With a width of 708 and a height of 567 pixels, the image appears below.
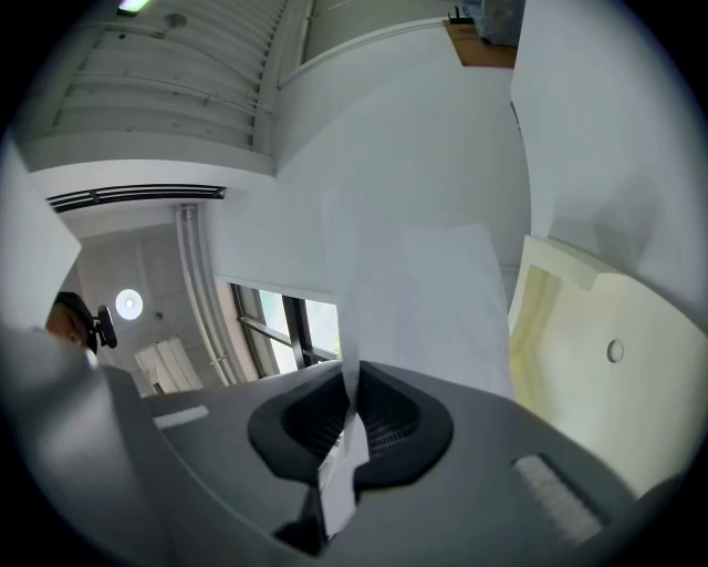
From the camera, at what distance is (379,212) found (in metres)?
1.012

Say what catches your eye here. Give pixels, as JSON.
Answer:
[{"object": "paper", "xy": [431, 299]}, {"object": "folder", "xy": [604, 356]}]

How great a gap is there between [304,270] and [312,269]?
0.301ft

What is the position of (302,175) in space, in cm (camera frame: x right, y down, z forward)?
(-45.1, -84.7, 120.2)

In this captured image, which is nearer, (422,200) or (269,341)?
(422,200)

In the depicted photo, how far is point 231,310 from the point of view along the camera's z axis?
9.596 feet

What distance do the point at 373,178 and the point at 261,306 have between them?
2580 mm

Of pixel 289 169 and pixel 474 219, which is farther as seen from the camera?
pixel 289 169

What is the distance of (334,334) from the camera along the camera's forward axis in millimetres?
1930

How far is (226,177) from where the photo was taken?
1.103 meters

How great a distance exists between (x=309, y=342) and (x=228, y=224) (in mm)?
2004

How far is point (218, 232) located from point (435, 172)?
2.951 metres

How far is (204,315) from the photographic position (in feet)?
8.746

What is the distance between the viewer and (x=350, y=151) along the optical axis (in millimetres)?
988

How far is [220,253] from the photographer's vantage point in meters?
2.206

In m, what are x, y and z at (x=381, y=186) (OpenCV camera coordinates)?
(0.147, -0.581, 0.966)

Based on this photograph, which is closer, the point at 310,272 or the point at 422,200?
the point at 422,200

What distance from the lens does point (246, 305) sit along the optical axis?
287.1 cm
